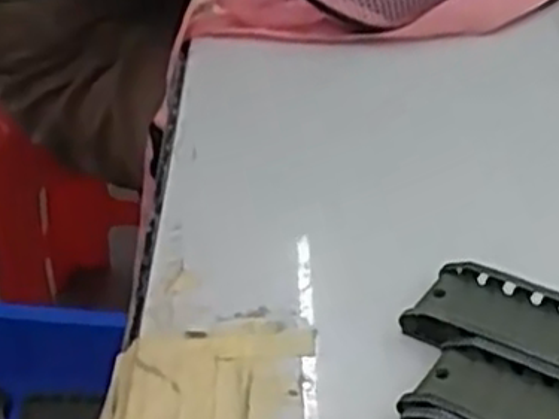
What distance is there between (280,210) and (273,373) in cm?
31.2

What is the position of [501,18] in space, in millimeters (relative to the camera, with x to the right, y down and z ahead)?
(156, -133, 657)

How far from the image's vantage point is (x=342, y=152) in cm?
68.0

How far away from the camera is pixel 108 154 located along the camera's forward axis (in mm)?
1020

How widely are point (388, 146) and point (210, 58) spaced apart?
0.458 ft

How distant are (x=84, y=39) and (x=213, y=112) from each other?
0.328m

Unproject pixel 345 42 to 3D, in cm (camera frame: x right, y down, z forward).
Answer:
(4.5, -11.2, 64.3)

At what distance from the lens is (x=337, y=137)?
677mm

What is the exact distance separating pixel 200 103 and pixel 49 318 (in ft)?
0.752

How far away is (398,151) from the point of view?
676 mm

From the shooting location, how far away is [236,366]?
0.397 metres

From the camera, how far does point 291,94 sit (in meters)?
0.654

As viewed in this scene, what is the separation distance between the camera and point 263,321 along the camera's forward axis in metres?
0.420

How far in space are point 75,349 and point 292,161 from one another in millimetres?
230

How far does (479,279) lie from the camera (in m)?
0.421

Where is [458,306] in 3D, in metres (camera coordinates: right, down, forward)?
(0.078, 0.042, 0.404)

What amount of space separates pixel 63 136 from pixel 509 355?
28.62 inches

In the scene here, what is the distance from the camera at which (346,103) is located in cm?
66.3
